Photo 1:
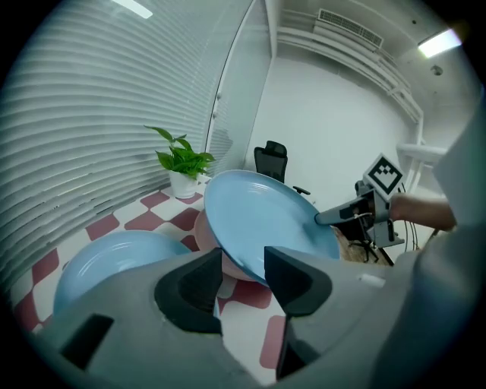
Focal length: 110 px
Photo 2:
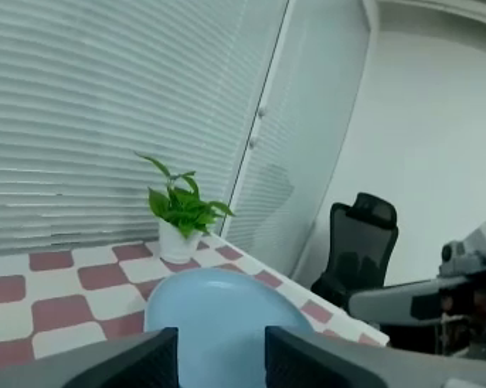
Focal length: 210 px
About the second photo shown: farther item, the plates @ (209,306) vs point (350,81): Point (350,81)
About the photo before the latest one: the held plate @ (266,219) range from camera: 0.196 meters
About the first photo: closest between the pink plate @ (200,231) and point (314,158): The pink plate @ (200,231)
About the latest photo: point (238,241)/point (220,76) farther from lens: Point (238,241)
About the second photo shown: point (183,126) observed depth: 0.546 meters
